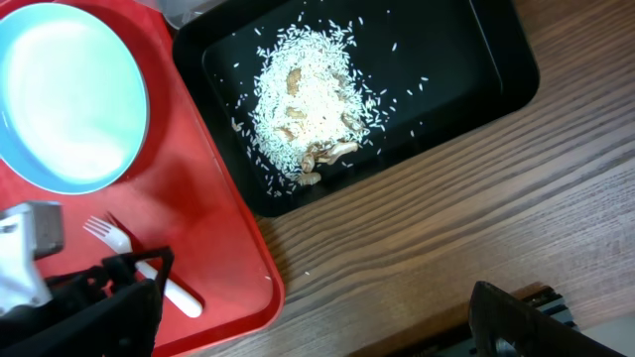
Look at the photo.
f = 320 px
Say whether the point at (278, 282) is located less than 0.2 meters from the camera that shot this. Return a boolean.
False
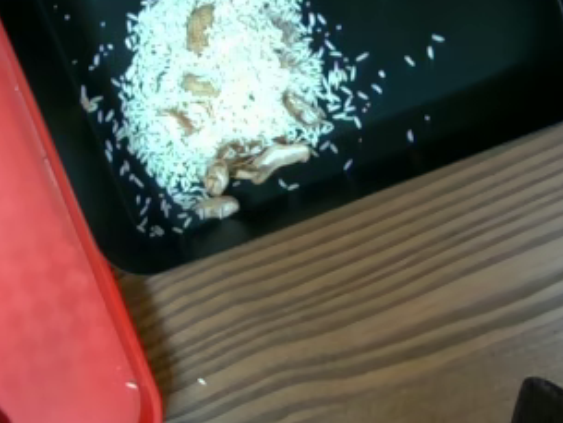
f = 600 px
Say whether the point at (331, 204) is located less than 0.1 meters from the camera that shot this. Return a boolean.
False
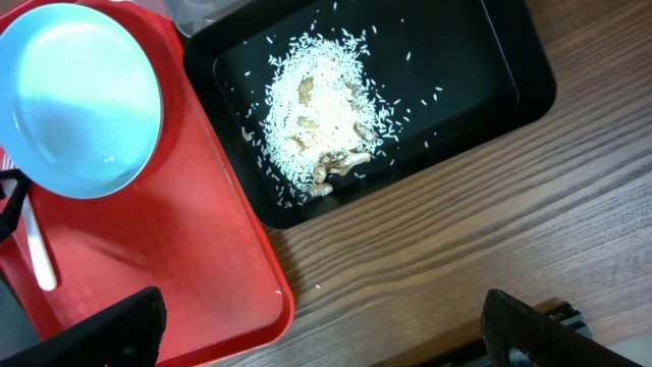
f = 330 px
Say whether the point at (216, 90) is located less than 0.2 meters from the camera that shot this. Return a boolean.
False
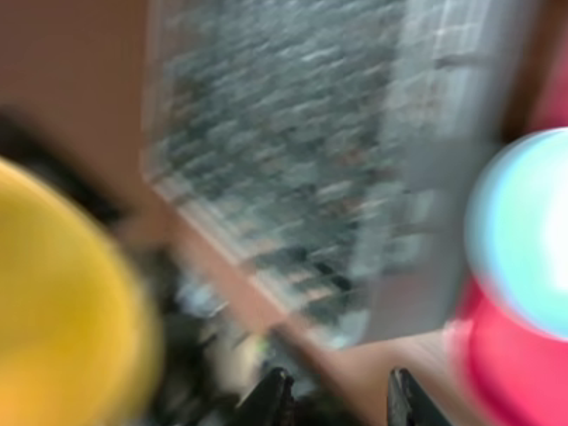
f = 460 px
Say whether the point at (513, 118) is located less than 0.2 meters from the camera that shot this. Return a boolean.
False
